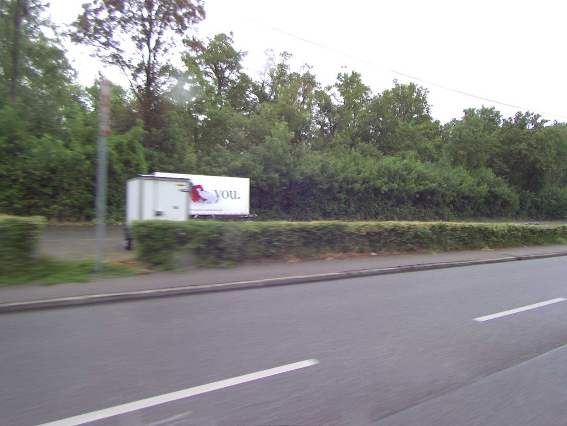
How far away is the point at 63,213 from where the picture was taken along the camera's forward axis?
1740 cm

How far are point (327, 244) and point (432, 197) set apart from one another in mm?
32594

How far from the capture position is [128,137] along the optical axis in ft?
62.3

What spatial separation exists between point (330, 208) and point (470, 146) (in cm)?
3033

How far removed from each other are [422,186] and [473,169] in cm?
2090

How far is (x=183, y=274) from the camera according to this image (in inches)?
272

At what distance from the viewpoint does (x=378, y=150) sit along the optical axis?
46672 mm

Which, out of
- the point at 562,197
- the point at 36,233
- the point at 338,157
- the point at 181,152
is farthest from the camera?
the point at 562,197

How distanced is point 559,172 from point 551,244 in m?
66.4

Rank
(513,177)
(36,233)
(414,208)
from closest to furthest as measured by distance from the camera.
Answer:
(36,233) < (414,208) < (513,177)

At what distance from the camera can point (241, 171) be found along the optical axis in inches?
1053

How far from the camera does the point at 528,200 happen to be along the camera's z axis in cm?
6430

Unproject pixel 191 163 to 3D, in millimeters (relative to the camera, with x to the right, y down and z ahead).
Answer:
(-6517, -3340, 24681)

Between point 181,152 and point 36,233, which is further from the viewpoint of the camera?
point 181,152

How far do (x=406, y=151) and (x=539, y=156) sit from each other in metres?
27.4

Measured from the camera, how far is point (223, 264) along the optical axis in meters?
7.74

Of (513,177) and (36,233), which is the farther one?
(513,177)

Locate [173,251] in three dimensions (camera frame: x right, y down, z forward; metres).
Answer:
(-2.35, 0.80, 7.42)

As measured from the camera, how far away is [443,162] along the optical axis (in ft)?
132

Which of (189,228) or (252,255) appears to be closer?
(189,228)

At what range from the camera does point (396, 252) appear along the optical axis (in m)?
10.8

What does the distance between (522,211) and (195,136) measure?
5906 cm

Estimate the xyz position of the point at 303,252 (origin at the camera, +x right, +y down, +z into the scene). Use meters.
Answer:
(0.55, 1.02, 9.40)
